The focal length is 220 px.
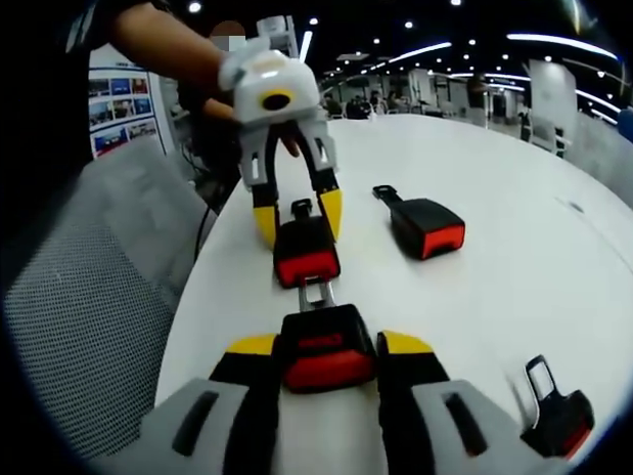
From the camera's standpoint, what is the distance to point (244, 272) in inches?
7.84

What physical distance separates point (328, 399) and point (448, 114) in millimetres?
6320

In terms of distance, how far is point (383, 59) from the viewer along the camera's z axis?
4.17 metres

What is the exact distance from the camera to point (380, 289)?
0.15m

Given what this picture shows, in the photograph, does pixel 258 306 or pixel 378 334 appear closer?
pixel 378 334

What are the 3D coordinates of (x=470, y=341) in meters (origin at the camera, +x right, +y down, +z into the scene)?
(0.097, 0.066, 0.099)

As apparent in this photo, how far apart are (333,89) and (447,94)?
10.485 ft

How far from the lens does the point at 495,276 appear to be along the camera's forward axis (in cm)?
13.1

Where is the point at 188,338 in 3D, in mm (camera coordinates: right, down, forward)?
(-106, 82, 140)

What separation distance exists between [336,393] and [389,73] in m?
6.63

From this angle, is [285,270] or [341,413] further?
[285,270]

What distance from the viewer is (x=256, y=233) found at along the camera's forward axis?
25.5 centimetres

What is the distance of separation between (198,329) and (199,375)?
4.4cm

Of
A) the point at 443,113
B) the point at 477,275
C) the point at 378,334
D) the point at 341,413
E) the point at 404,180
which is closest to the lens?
the point at 341,413

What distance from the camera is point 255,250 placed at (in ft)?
0.75

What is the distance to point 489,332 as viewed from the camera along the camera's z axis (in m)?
0.10

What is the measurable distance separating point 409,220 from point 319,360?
0.14m

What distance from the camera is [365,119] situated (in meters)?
1.23

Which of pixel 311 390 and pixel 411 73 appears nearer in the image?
pixel 311 390

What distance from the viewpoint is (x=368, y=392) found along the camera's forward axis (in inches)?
3.67

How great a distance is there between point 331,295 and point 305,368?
0.07 m

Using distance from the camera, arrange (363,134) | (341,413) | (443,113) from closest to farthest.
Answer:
(341,413) → (363,134) → (443,113)

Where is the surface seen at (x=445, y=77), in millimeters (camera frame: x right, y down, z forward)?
(3381, -4288, 3745)
